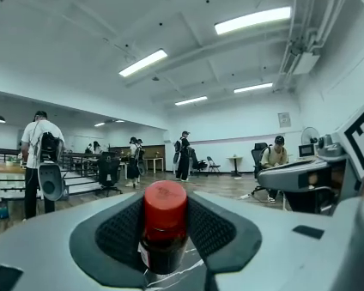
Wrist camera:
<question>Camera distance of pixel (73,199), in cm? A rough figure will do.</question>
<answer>It's about 213 centimeters away.</answer>
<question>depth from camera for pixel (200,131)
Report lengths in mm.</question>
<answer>It's roughly 6006 millimeters from the lens.</answer>
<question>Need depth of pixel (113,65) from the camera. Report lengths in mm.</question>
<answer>The camera is 3050 millimeters from pixel (113,65).</answer>
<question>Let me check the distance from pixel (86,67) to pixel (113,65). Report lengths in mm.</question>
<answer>approx 773 millimeters</answer>
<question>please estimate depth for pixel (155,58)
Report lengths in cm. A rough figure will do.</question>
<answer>Estimated at 208 centimeters.</answer>
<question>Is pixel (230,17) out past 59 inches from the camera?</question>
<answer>yes</answer>
